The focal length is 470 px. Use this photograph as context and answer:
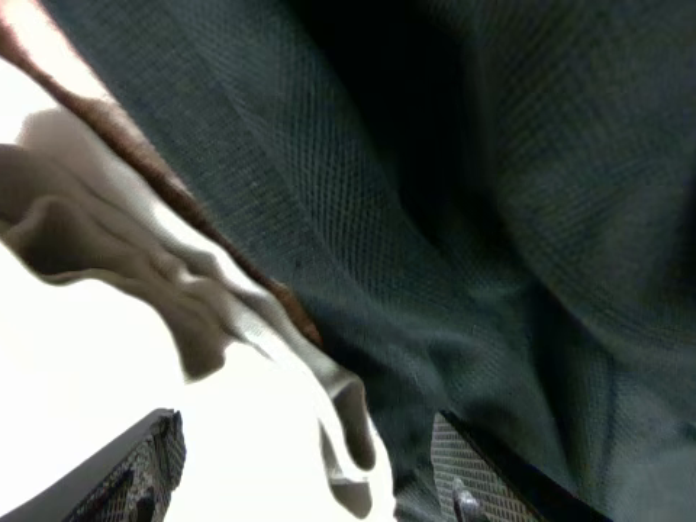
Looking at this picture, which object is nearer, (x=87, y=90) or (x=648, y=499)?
(x=87, y=90)

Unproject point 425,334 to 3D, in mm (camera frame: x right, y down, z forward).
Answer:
(14, 14, 91)

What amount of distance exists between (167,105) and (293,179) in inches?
0.89

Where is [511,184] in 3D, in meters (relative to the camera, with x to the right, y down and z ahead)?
(0.024, -0.011, 0.072)

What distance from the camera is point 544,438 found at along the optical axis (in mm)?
104

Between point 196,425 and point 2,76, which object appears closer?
point 2,76

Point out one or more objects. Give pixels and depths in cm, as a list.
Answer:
- hem [196, 303]: 9.8 cm

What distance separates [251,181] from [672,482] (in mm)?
117

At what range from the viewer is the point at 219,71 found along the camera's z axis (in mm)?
66

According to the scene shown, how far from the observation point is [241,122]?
0.233 feet

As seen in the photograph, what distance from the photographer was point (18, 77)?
0.261 ft

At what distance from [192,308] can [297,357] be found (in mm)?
25

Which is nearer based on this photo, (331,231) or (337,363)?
(331,231)

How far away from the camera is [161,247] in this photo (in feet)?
0.310

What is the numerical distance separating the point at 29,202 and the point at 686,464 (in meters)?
0.152

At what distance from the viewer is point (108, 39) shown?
6.6cm

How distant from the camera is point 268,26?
0.204 feet

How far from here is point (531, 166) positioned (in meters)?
0.069
